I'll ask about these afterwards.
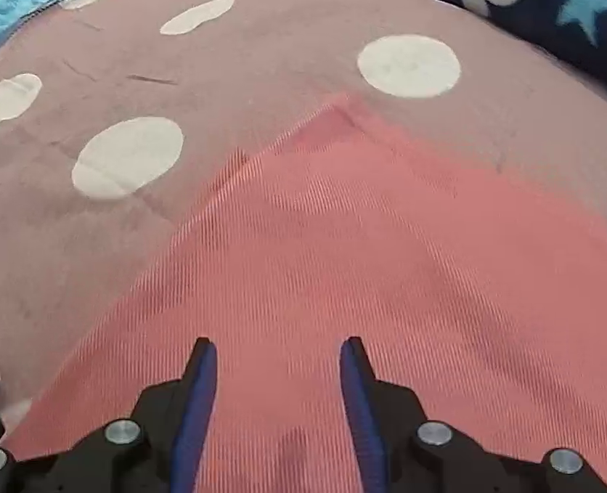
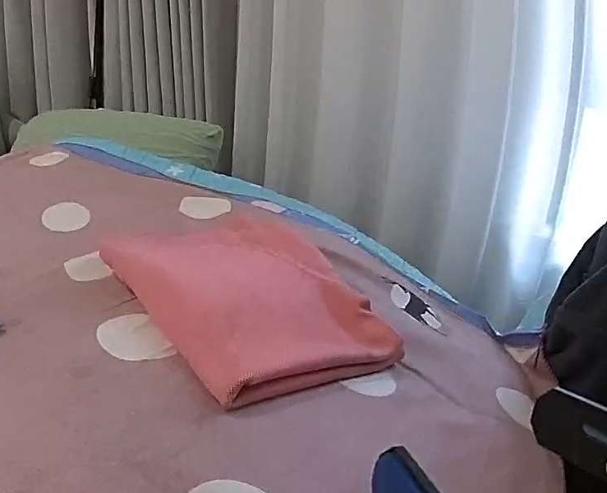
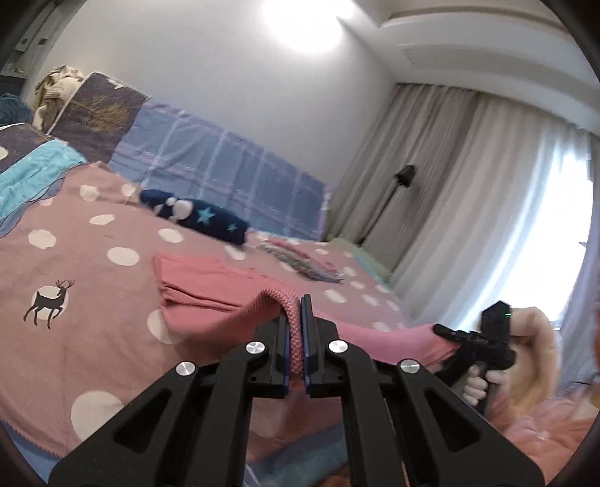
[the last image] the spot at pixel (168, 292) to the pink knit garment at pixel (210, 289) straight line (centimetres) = 8.9
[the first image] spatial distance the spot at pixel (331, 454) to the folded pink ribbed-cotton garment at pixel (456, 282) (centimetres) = 9.0
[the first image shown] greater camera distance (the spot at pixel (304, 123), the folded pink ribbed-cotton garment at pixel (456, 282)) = spot at pixel (304, 123)
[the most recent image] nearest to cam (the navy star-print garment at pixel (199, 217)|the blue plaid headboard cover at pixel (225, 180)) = navy star-print garment
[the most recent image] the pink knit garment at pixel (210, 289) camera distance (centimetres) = 39.3
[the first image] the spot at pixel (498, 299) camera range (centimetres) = 18.3
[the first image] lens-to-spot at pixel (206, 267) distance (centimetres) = 19.7
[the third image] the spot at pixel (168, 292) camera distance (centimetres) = 31.8
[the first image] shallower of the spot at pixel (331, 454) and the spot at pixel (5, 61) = spot at pixel (331, 454)
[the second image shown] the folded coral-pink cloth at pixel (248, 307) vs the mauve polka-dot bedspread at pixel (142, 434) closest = mauve polka-dot bedspread
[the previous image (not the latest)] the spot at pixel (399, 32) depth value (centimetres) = 90.1
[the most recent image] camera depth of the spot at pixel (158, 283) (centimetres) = 33.7
